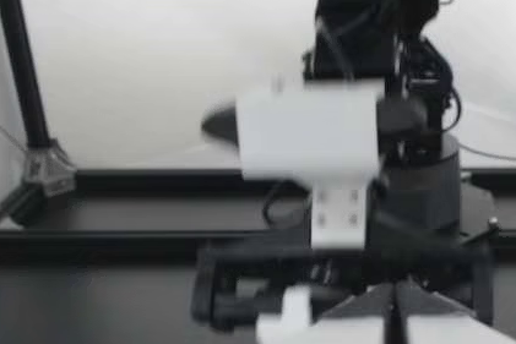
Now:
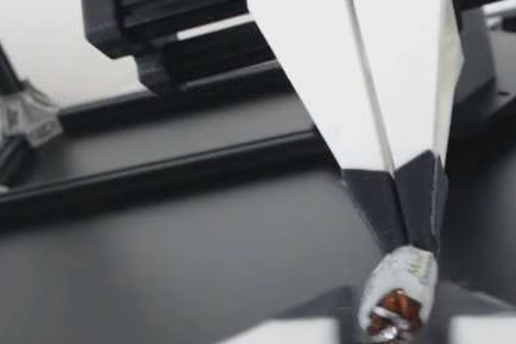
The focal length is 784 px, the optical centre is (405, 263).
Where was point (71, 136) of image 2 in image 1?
[82, 195]
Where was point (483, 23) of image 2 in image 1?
[457, 175]
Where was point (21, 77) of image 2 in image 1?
[51, 136]
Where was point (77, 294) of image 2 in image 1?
[76, 328]
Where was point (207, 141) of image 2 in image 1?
[206, 223]
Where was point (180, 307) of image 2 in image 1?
out of view
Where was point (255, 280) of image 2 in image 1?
out of view
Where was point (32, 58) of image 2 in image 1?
[62, 121]
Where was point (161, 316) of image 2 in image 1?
out of view
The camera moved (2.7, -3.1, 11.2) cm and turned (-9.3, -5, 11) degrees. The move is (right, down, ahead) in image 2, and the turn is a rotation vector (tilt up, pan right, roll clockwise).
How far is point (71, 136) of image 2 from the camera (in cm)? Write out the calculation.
Same point in image 1: (82, 195)
Lens distortion: small
Without the rotation = (82, 195) rotated by (9.3, 5, -11) degrees = (134, 125)
Parallax in x = 134 - 71 = 63 px
Pixels from centre = 134 - 405 = -271 px
Depth = (focal length * move right - pixels from centre * move ahead) / parallax = (784 * 2.7 - (-271) * 11.2) / 63 = (2116.8 - (-3035.2)) / 63 = 5152 / 63 = 81.8 cm
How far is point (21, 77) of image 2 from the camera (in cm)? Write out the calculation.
Same point in image 1: (51, 136)
Lens distortion: small
Without the rotation = (51, 136) rotated by (9.3, 5, -11) degrees = (91, 73)
Parallax in x = 91 - 21 = 70 px
Pixels from centre = 91 - 405 = -314 px
Depth = (focal length * move right - pixels from centre * move ahead) / parallax = (784 * 2.7 - (-314) * 11.2) / 70 = (2116.8 - (-3516.8)) / 70 = 5633.6 / 70 = 80.5 cm
